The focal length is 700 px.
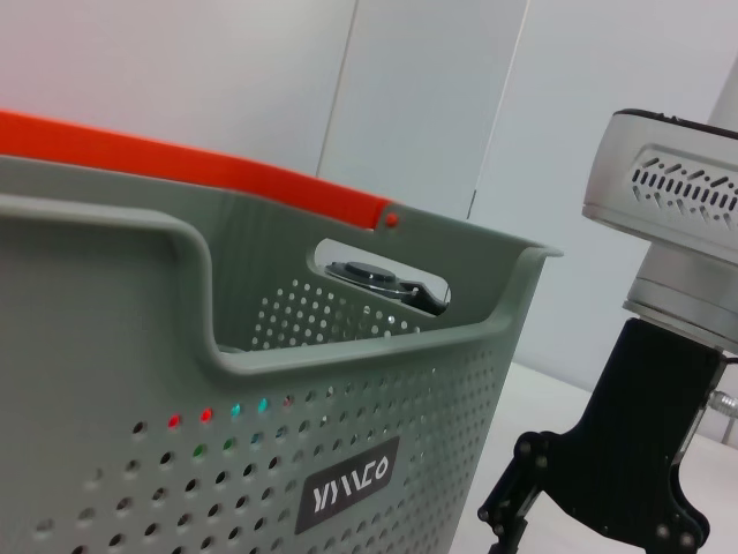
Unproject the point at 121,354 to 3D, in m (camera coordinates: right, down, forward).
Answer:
(-0.054, 0.016, 0.158)

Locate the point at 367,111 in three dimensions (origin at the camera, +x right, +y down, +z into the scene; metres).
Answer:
(0.005, -0.177, 0.729)

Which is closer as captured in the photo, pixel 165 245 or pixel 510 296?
pixel 165 245

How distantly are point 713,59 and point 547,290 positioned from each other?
13.08 inches

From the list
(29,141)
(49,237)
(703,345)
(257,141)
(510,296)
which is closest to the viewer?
(49,237)

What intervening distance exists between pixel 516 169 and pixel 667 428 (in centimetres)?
72.1

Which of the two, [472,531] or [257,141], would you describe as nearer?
[472,531]

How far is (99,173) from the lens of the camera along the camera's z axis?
420mm

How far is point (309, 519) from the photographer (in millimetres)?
239

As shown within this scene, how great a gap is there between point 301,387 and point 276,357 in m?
0.022

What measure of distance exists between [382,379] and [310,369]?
1.81 inches

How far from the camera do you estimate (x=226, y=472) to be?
0.200m

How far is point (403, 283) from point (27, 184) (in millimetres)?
320

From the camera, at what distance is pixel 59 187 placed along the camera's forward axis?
402 millimetres

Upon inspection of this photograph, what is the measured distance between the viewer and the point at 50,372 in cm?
14.6

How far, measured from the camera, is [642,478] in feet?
0.880

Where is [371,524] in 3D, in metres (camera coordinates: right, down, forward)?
(0.004, 0.096, 0.279)

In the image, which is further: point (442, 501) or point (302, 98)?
point (302, 98)

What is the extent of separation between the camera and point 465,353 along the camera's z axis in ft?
1.011

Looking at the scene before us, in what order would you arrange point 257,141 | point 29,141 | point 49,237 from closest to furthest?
point 49,237, point 29,141, point 257,141

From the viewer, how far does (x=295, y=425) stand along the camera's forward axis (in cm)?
21.8

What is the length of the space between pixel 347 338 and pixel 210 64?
22.7 centimetres

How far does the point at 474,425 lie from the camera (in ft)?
1.158
